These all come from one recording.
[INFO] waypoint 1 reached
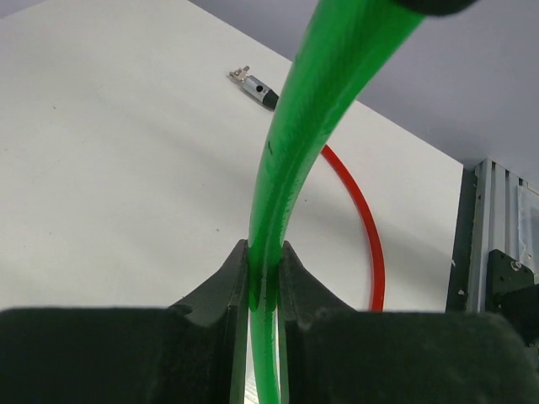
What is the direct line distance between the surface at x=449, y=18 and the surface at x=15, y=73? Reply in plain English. The distance from the surface at x=449, y=18 to the surface at x=15, y=73 is 60.0 cm.
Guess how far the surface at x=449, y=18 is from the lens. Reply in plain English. The estimated depth of the surface at x=449, y=18 from the camera is 48.9 cm.
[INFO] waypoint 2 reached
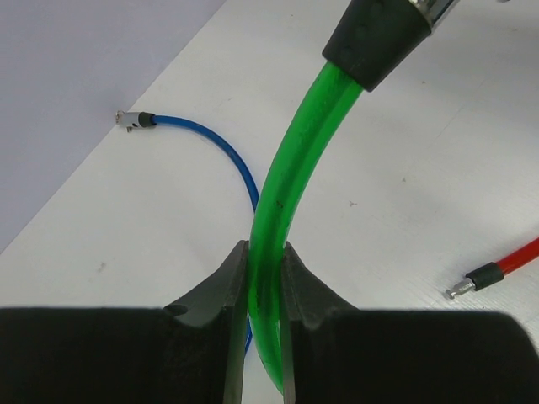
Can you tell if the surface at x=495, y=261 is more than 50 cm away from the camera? no
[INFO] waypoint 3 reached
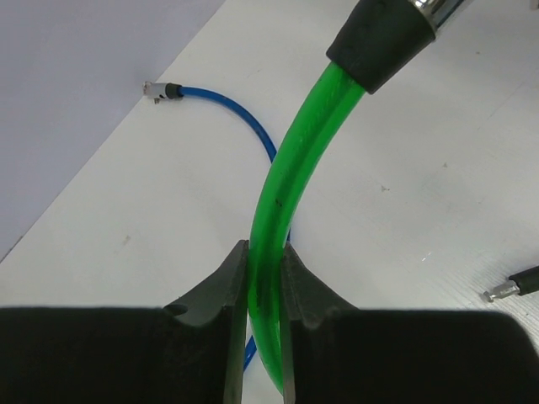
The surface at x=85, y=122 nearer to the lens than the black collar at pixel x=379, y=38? no
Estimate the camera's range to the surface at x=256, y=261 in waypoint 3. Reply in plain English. The distance between the lens and the surface at x=256, y=261 in waypoint 3 is 11.2 cm.
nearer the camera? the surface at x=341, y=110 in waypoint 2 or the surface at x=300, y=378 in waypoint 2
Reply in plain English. In the comparison between the surface at x=341, y=110 in waypoint 2 and the surface at x=300, y=378 in waypoint 2, the closer to the camera is the surface at x=300, y=378 in waypoint 2.
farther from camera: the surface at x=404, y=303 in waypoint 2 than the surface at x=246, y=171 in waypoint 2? no
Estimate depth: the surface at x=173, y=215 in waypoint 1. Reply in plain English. The surface at x=173, y=215 in waypoint 1 sits 36.2 cm from the camera.
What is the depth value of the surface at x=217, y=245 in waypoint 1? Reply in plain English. The scene depth at the surface at x=217, y=245 in waypoint 1 is 35.9 cm.
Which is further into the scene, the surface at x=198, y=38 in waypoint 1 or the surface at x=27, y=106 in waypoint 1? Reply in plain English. Seen from the camera, of the surface at x=198, y=38 in waypoint 1 and the surface at x=27, y=106 in waypoint 1 the further one is the surface at x=198, y=38 in waypoint 1.
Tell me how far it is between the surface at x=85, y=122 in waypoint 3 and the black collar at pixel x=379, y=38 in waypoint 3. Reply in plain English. A string stretched from the surface at x=85, y=122 in waypoint 3 to the black collar at pixel x=379, y=38 in waypoint 3 would measure 57.6 cm.
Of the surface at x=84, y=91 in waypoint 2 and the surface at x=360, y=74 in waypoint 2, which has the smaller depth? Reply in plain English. In the depth comparison of the surface at x=84, y=91 in waypoint 2 and the surface at x=360, y=74 in waypoint 2, the closer one is the surface at x=360, y=74 in waypoint 2.
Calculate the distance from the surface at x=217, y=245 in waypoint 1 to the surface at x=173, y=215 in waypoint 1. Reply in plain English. Going straight from the surface at x=217, y=245 in waypoint 1 to the surface at x=173, y=215 in waypoint 1 covers 5.8 cm.
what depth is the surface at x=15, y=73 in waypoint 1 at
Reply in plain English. The distance from the camera to the surface at x=15, y=73 in waypoint 1 comes out to 39.3 cm.
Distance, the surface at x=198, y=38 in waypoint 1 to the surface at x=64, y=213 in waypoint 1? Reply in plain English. The 3D distance between the surface at x=198, y=38 in waypoint 1 and the surface at x=64, y=213 in waypoint 1 comes to 36.4 cm.
